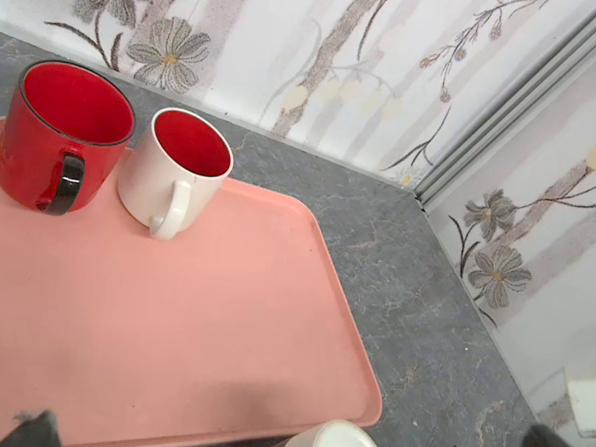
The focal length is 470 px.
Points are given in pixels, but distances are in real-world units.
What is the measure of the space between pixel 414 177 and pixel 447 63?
10.01 inches

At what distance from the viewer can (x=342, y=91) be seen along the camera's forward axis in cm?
74.3

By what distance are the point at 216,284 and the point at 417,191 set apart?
25.19 inches

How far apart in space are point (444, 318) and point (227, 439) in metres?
0.43

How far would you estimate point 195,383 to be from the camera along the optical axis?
0.38m

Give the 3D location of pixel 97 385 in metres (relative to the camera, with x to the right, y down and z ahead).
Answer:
(-0.139, 0.103, 0.328)

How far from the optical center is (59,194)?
318mm

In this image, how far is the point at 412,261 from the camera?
0.75m

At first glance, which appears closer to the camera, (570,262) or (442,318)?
(442,318)

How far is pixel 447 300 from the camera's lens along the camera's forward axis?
737mm

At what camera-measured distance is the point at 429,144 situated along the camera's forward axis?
0.91 meters

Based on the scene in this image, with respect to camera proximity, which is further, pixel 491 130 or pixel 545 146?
pixel 491 130

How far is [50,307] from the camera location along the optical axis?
337mm

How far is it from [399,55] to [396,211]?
251 millimetres

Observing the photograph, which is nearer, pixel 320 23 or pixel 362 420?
pixel 362 420

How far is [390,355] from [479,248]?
419 millimetres

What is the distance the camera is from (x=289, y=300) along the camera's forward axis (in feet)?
1.65

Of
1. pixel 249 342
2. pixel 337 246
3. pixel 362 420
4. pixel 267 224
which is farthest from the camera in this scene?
pixel 337 246

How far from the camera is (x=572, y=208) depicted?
30.76 inches

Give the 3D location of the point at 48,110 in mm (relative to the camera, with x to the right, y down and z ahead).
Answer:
(-210, -90, 379)

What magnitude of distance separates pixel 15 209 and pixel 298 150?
43.9cm

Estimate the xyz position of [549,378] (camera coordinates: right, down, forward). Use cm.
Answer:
(40.0, 22.7, 77.6)

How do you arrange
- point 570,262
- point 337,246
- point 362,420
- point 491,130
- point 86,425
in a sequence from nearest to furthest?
point 86,425 < point 362,420 < point 337,246 < point 570,262 < point 491,130
